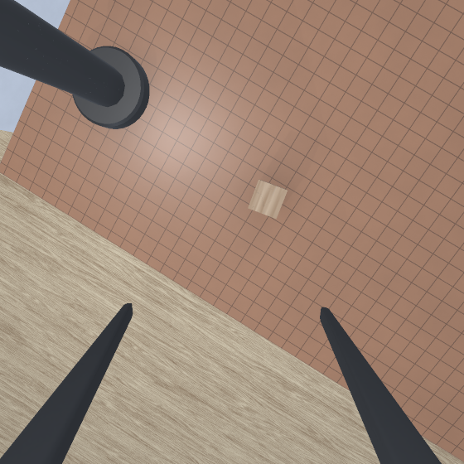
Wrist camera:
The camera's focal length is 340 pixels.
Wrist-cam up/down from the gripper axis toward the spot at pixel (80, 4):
Up.
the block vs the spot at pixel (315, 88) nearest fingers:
The block.
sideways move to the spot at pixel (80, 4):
Left 177 mm.
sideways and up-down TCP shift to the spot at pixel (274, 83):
Right 51 mm, up 92 mm.
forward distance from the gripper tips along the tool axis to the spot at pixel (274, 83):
320 mm.
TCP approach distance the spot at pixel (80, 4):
370 mm.
